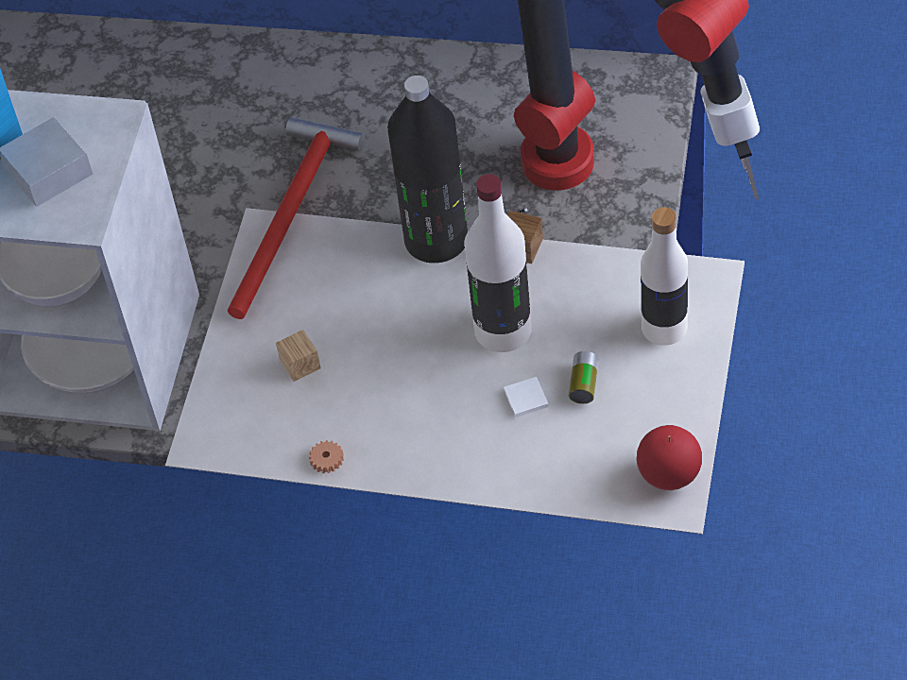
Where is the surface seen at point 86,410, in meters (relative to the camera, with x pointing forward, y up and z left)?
(3.048, -0.092, 0.480)

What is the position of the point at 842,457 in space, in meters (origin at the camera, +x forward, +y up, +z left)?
(3.953, -0.200, -0.660)

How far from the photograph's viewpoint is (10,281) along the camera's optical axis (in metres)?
2.91

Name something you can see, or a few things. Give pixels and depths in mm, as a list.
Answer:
- bottle (664,282): 2939 mm
- battery (583,377): 2988 mm

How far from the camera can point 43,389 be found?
307.3 centimetres

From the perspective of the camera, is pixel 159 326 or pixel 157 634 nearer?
pixel 159 326

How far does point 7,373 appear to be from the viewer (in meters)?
3.09

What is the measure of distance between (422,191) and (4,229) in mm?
573

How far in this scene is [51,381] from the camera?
3054 mm

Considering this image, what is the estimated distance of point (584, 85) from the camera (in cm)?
313.3

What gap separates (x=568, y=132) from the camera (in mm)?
3132

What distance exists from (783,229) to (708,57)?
150.9 centimetres

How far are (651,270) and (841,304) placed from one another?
128.4cm

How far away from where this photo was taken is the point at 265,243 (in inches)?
124.66

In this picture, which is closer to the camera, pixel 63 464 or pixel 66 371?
pixel 66 371

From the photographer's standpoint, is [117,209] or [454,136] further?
[454,136]

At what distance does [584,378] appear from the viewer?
9.799ft

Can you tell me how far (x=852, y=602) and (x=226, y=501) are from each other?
106.9 centimetres
